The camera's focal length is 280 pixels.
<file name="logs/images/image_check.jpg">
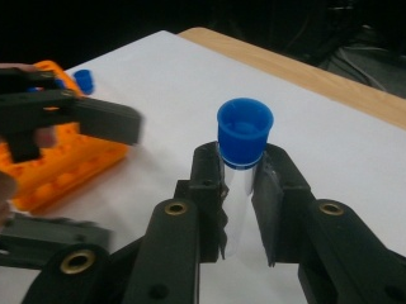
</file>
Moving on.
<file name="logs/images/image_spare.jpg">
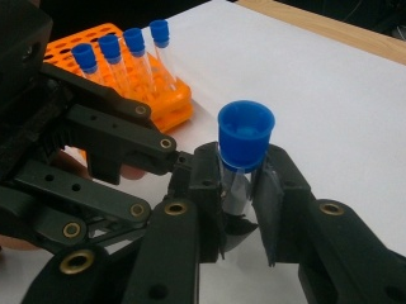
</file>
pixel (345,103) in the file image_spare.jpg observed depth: 0.308 m
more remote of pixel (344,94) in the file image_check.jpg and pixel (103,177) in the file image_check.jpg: pixel (344,94) in the file image_check.jpg
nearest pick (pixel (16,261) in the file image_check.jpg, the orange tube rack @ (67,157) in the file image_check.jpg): pixel (16,261) in the file image_check.jpg
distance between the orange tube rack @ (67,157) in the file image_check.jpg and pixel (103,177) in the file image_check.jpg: 0.051 m
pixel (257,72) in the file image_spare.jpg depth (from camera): 0.371 m
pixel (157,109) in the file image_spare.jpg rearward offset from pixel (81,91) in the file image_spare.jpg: 0.142 m
